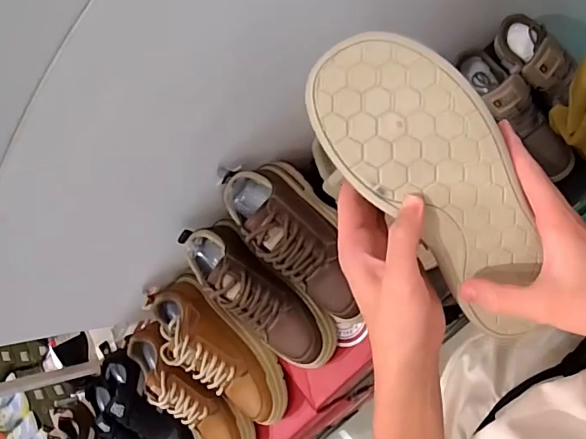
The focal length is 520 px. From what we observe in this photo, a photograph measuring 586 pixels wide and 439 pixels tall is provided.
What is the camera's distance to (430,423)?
39.0cm

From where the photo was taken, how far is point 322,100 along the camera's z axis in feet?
1.20

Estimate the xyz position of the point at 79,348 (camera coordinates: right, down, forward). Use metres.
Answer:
(-0.468, 0.231, 1.002)

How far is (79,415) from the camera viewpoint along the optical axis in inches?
38.07

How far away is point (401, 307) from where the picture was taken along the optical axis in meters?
0.34

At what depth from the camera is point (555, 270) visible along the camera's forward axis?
0.33m

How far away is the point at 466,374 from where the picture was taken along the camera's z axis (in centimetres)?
57.1

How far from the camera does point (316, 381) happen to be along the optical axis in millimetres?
743

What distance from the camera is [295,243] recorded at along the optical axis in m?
0.67

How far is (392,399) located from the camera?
0.38 metres
